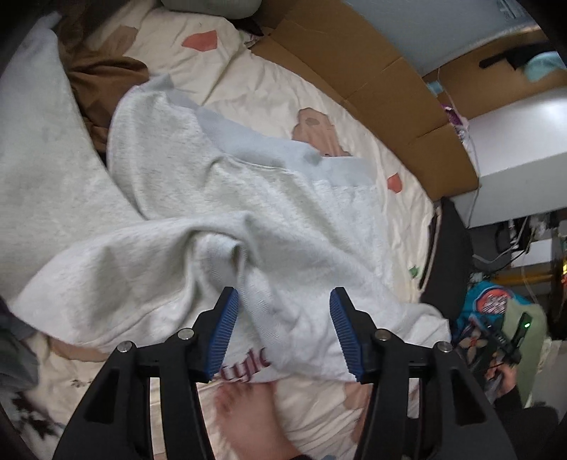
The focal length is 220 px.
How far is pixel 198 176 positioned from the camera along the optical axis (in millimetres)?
243

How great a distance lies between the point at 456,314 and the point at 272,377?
626mm

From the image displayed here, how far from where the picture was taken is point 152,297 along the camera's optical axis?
0.168 metres

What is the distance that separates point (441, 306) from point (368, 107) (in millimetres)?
588

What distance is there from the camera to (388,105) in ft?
1.477

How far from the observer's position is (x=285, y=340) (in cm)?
23.7

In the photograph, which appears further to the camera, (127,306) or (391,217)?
(391,217)

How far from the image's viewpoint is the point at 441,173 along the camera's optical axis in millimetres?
492

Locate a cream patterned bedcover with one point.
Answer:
(284,96)

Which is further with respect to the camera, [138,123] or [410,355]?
[138,123]

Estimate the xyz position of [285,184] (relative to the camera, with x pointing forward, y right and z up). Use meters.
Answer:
(0.324, 0.003, 0.081)

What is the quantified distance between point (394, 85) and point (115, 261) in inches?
24.88

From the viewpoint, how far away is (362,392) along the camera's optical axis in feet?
1.181

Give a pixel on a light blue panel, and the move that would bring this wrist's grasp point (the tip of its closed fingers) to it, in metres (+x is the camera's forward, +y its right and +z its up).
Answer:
[269, 145], offset (0.209, -0.023, 0.188)

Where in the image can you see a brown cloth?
(103, 85)

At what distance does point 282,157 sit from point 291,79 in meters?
0.239

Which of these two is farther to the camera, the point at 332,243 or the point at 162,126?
the point at 332,243

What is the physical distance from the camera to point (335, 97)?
1.624 ft

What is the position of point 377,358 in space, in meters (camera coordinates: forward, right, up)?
(0.064, 0.033, -0.043)

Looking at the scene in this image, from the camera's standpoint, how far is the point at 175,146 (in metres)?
0.223

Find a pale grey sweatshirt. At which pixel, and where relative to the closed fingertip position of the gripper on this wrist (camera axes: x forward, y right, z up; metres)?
[227,198], offset (0.130, -0.070, 0.083)
